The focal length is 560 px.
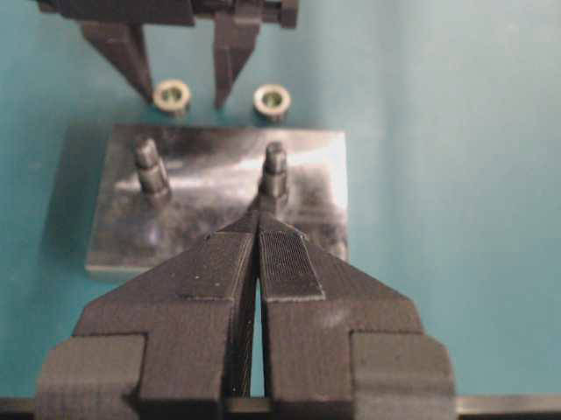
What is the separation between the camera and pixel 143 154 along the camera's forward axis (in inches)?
11.29

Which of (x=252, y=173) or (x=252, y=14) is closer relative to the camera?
(x=252, y=14)

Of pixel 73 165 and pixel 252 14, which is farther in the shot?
pixel 73 165

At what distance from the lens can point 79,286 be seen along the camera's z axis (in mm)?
330

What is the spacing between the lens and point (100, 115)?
0.387 m

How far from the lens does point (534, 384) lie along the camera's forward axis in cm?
31.0

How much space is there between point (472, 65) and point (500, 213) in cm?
12.5

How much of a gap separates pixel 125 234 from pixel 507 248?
234 mm

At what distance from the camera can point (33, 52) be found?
0.413 m

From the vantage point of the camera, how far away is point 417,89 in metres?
0.405

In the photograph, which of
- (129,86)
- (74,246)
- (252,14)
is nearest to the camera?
(252,14)

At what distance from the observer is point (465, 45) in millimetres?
426

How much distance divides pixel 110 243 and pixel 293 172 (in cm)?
11.6

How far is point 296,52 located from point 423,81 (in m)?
0.096

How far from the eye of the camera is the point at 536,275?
1.117 ft

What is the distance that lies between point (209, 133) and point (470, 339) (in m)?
0.201

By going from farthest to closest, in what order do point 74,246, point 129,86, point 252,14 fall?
1. point 129,86
2. point 74,246
3. point 252,14

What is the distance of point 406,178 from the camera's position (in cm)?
37.0

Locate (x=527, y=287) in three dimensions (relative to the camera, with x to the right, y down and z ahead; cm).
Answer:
(15.6, 4.9, 33.7)

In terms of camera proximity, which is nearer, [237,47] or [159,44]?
[237,47]

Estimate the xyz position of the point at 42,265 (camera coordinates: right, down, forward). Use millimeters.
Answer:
(-137, 36, 335)

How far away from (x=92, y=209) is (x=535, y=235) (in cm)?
28.1

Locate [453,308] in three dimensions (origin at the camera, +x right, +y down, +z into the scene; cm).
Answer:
(10.8, 6.0, 32.9)
